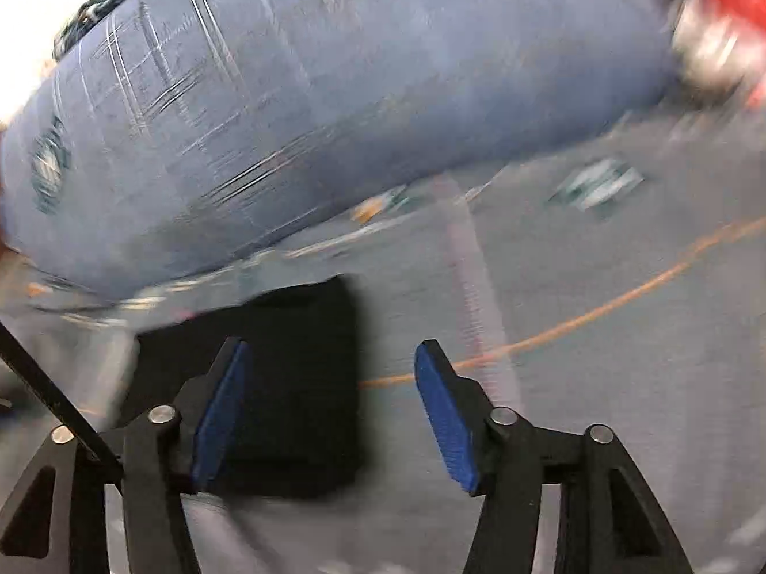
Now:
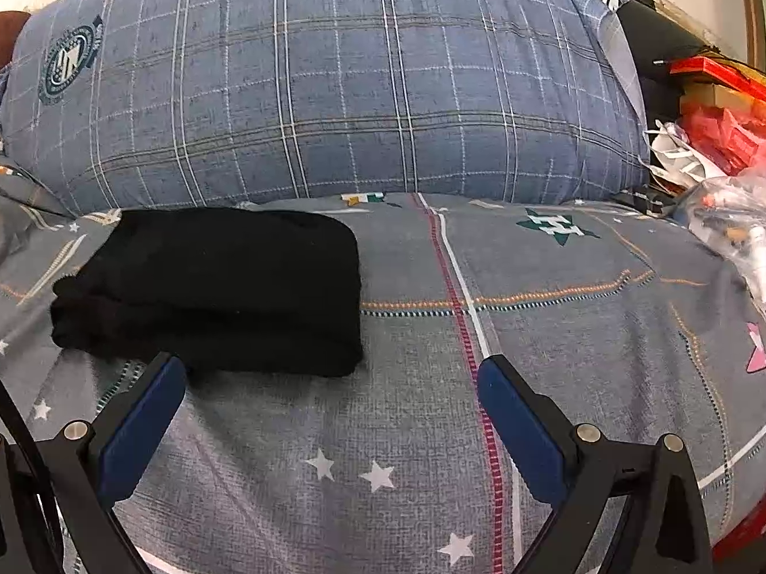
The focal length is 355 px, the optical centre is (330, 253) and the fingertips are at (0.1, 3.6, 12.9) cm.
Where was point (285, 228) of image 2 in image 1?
[284, 317]
